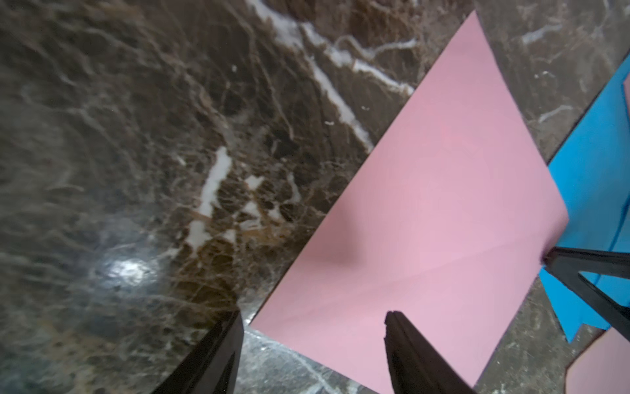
I need to know which of pixel (335, 64) and pixel (555, 40) is farther from the camera.
(a) pixel (555, 40)
(b) pixel (335, 64)
a
How far into the scene is pixel (197, 282), counting from the camera?
(a) 51 mm
(b) 160 mm
(c) 284 mm
(d) 90 mm
d
Check whether the distance from the camera to pixel (303, 135) is below 50 mm.
(a) No
(b) Yes
a
Quick one: depth of pixel (360, 188)?
(a) 209 mm
(b) 111 mm
b
In this image, is pixel (486, 278) over 80 mm away from the camera?
(a) Yes
(b) No
a
Say the depth of pixel (134, 209).
(a) 164 mm
(b) 38 mm
(c) 79 mm
c
